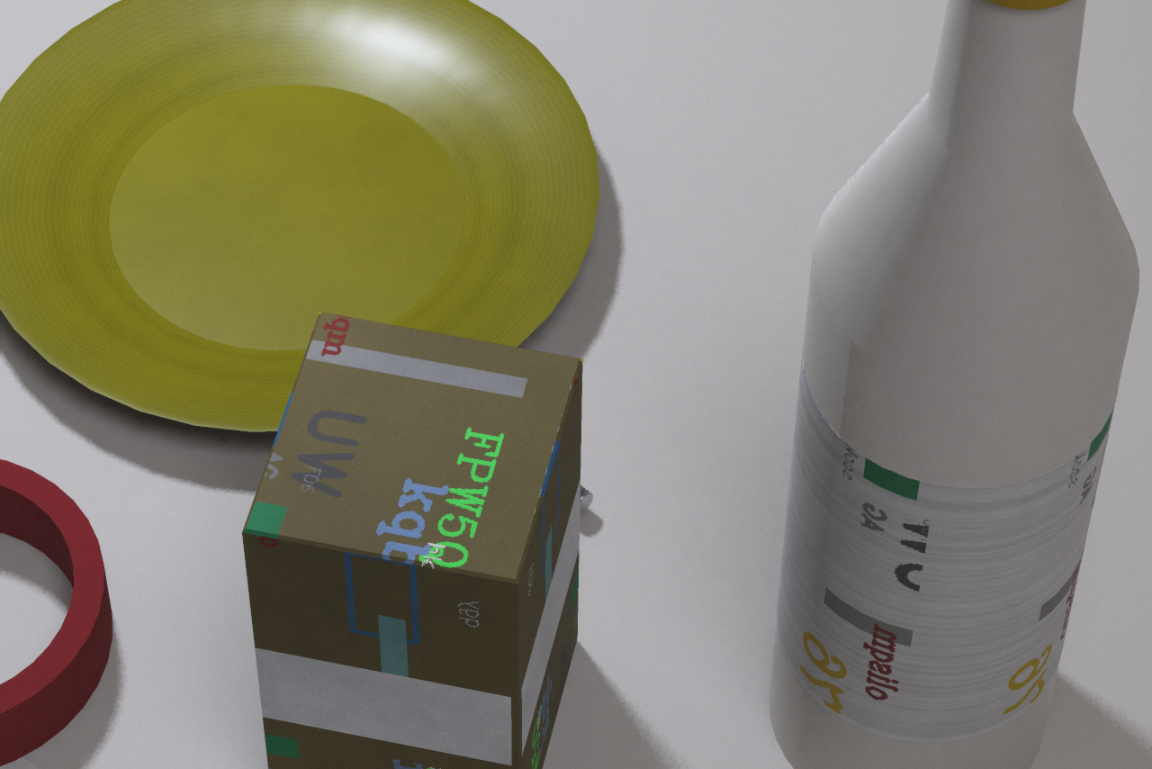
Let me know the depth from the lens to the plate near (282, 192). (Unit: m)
1.050 meters
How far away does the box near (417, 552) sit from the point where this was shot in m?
0.817 meters
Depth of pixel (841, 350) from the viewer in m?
0.787 meters
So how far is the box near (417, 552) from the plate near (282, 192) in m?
0.259 meters
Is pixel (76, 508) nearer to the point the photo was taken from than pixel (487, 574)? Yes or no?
no
